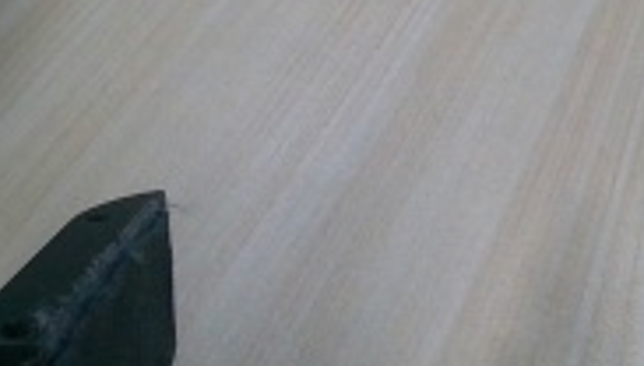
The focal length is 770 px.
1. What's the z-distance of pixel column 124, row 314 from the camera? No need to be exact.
Pixel column 124, row 314 has a depth from the camera of 8 centimeters.
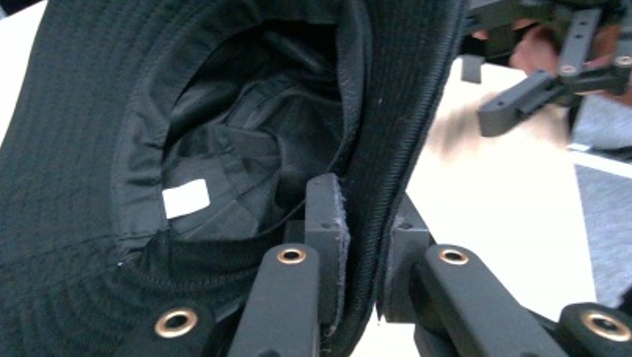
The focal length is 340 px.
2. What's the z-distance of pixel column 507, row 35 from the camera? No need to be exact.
Pixel column 507, row 35 has a depth from the camera of 25 centimeters.
